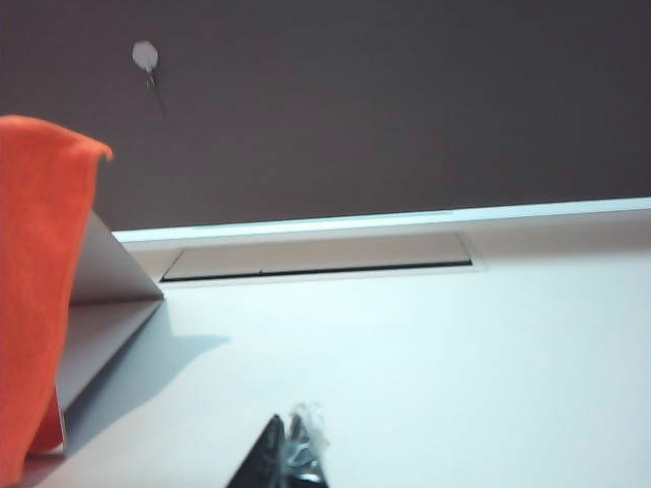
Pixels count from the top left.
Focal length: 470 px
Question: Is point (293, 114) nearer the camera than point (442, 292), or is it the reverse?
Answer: Point (442, 292).

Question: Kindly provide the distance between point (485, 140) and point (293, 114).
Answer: 24.8 centimetres.

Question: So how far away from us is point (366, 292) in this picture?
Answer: 50.3 centimetres.

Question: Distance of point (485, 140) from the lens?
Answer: 59.8 centimetres.

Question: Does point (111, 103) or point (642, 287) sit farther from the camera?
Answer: Point (111, 103).

